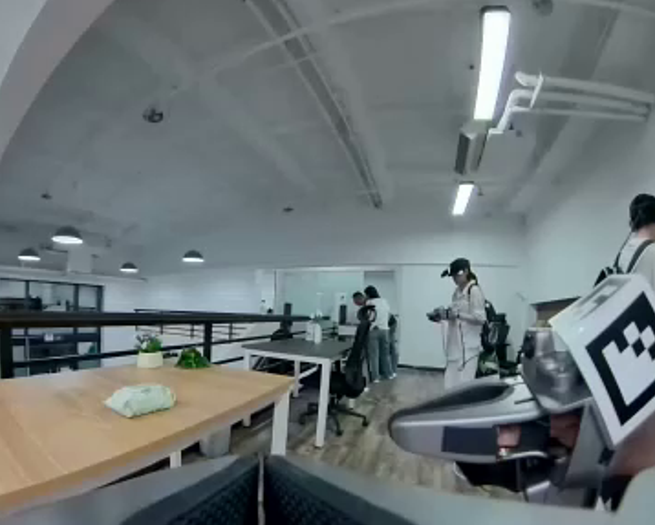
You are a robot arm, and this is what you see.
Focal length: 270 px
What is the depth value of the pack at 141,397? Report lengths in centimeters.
Approximately 55 cm.
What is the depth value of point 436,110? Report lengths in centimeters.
Approximately 329 cm.
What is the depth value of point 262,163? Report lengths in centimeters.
Approximately 441 cm.
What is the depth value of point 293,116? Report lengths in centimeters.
Approximately 348 cm.
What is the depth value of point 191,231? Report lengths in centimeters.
Approximately 582 cm.
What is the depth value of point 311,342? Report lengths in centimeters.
Approximately 277 cm.
